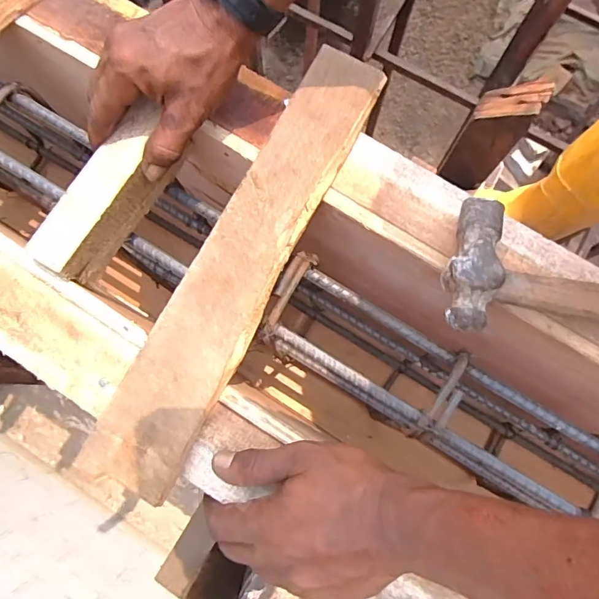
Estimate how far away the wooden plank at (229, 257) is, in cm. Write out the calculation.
Opposite edges: (362, 64), (116, 483)
True size ≈ 35.1 cm
Size in pixels = sqrt((362 - 116)^2 + (483 - 64)^2) = 486 px
Focal length ≈ 460 px
Depth = focal length * true size / size in pixels = 460 * 35.1 / 486 = 33.2 cm
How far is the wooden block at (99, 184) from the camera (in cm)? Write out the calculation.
Opposite edges: (160, 109), (43, 266)
True size ≈ 15.6 cm
Size in pixels = sqrt((160 - 43)^2 + (266 - 109)^2) = 196 px
Depth = focal length * true size / size in pixels = 460 * 15.6 / 196 = 36.6 cm
